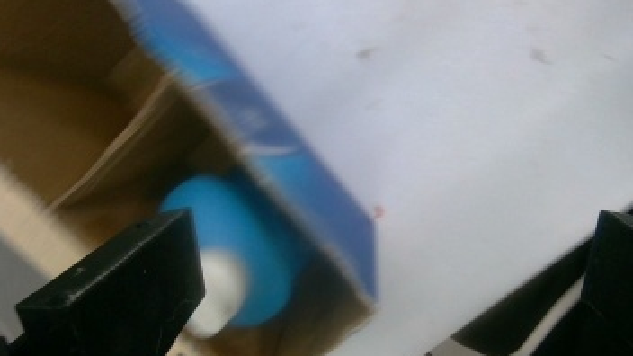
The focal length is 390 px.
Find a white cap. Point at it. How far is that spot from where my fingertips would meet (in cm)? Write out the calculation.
Where the fingertips would meet: at (386, 234), depth ≈ 11.4 cm
White cap: at (223, 270), depth ≈ 16.9 cm
Forward = object depth − fingertip depth = 16.9 − 11.4 = 5.5 cm
Right of the fingertips ≈ -6.5 cm
Down from the fingertips ≈ 1.9 cm
Straight-line distance = √(forward² + right² + down²) = √(5.5² + (-6.5)² + 1.9²) = 8.7 cm
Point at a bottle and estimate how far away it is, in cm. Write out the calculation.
Position in the image: (252, 247)
Edges: (225, 177), (257, 325)
Apparent size = √((257 − 225)² + (325 − 177)²) = 151 px
True size ≈ 8.0 cm
Distance from the camera = focal length × true size ÷ apparent size = 390 × 8.0 ÷ 151 = 20.7 cm
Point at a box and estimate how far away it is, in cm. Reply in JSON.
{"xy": [110, 115], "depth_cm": 29.4}
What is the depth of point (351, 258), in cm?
22.0
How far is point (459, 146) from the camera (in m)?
0.343
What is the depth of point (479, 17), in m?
0.316
